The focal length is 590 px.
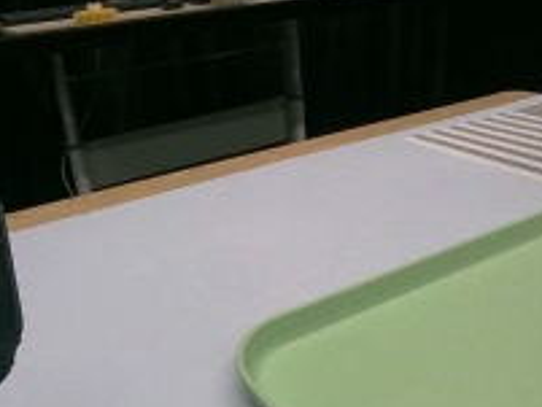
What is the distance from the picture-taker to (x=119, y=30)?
1.257m

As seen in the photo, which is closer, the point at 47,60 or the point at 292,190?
the point at 292,190

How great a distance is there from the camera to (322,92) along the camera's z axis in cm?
208.7

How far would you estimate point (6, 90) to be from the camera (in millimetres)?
1669

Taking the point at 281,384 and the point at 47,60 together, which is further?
the point at 47,60

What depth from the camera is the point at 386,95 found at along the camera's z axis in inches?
86.62

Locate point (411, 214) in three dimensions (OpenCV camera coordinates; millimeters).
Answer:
(96, 8, 404)

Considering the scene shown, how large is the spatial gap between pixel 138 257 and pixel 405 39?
1.989 metres

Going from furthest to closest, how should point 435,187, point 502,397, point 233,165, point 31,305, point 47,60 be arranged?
point 47,60 → point 233,165 → point 435,187 → point 31,305 → point 502,397

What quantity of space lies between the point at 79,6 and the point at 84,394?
1519 mm

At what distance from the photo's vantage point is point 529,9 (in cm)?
115.8

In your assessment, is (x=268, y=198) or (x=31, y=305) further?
(x=268, y=198)

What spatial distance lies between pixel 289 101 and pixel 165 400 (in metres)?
1.606

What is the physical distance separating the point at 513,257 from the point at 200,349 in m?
0.183

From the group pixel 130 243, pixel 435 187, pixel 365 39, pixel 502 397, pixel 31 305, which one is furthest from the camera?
pixel 365 39

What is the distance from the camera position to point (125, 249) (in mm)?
387

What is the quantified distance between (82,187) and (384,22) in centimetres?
119.0

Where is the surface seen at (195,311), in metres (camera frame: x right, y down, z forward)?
(-0.040, 0.058, 0.309)

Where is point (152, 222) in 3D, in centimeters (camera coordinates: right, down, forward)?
(-8.7, 1.4, 42.5)

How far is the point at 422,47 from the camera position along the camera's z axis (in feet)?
7.249

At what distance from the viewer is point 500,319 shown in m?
0.274

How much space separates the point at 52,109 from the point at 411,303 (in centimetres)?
165.0

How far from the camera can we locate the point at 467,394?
23.0 cm
